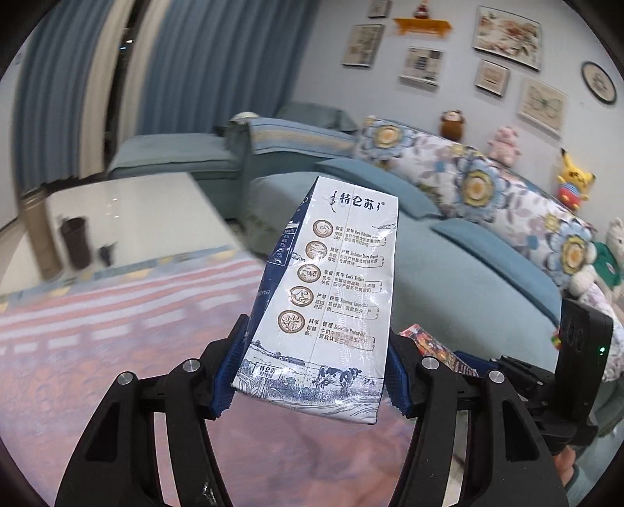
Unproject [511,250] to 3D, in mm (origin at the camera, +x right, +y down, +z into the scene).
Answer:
(772, -29, 695)

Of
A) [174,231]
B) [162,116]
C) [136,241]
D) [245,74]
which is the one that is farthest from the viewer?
[245,74]

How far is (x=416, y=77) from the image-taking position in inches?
44.76

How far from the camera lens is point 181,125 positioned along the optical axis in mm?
1640

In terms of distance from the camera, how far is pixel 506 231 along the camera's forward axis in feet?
2.47

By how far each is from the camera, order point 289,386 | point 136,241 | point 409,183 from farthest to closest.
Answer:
1. point 409,183
2. point 136,241
3. point 289,386

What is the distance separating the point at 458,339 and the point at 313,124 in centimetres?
178.1

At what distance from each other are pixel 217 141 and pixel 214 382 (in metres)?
1.69

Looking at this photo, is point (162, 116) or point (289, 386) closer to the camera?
point (289, 386)

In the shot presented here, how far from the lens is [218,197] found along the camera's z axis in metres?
1.22

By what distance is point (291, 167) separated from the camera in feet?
3.77

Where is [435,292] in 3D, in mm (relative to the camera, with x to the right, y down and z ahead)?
(315, 89, 552)

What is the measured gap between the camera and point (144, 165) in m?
0.85

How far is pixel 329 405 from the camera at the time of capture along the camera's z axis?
73mm

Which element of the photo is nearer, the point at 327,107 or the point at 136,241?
the point at 136,241

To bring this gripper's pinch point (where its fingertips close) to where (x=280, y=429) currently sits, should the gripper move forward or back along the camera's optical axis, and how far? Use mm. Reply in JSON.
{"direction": "forward", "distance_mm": 103}

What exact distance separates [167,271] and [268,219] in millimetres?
663

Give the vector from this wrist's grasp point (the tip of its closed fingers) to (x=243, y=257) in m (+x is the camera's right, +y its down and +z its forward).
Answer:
(-0.147, -0.035, 0.373)

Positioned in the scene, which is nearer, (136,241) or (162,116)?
(136,241)

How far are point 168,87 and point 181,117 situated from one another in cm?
32.7

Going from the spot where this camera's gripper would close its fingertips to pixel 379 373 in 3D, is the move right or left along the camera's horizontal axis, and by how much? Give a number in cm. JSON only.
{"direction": "right", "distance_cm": 2.6}

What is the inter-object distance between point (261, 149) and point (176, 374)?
1104 mm

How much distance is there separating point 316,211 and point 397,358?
8.5cm

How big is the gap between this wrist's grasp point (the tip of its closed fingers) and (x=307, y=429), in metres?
0.21

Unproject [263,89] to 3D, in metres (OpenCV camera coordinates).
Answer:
(-0.475, -1.627, 1.877)

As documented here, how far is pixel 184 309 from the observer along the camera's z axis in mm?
343

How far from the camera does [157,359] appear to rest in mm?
261
